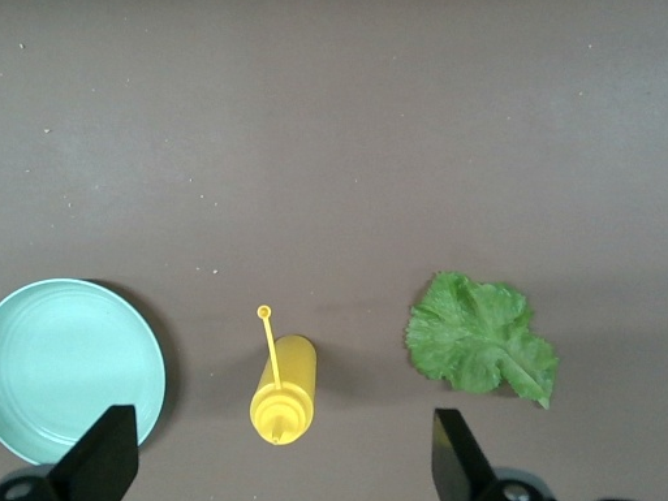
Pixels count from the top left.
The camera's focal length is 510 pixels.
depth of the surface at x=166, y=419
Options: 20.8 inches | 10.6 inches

20.8 inches

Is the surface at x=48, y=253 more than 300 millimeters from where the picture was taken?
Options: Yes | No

Yes

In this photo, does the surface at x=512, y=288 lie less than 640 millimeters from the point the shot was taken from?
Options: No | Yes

Yes

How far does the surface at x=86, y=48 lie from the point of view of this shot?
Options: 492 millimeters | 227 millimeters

492 millimeters

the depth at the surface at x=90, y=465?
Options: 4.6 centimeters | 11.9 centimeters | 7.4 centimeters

11.9 centimeters

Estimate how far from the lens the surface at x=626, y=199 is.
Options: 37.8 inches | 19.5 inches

19.5 inches

